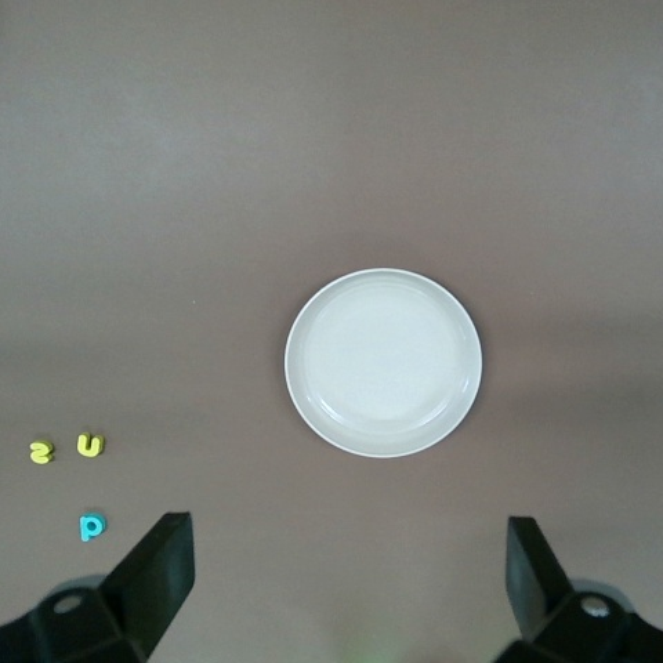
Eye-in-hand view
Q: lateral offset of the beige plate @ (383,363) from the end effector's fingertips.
Right: 0.3 inches
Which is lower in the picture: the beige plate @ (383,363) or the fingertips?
The fingertips
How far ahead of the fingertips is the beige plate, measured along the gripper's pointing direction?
15.6 inches
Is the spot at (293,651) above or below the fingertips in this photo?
Below
